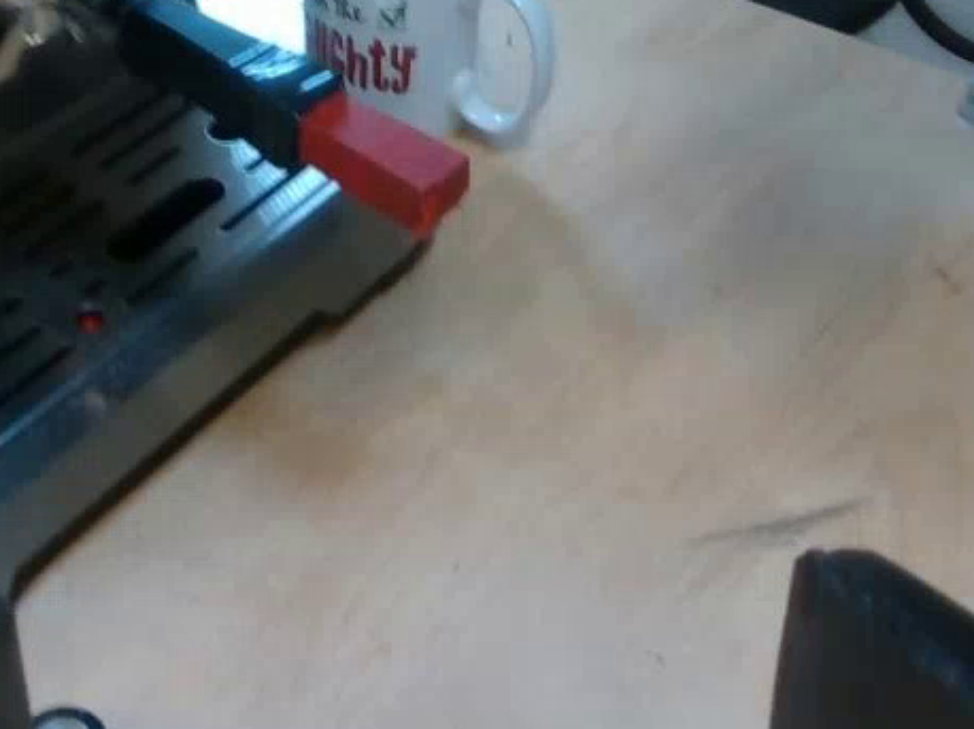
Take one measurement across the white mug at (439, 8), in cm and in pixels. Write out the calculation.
Real size ≈ 10.4 cm
Edges: (307, 8), (545, 8)
Size in the image = 545 - 307 = 238 px
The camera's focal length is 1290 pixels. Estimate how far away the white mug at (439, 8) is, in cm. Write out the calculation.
Distance from the camera = focal length * real size / size in the image = 1290 * 10.4 / 238 = 56.4 cm
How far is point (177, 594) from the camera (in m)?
0.432
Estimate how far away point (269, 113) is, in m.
0.355
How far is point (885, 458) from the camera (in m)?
0.476
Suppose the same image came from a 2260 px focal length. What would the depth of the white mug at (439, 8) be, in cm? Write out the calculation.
Distance from the camera = focal length * real size / size in the image = 2260 * 10.4 / 238 = 98.8 cm
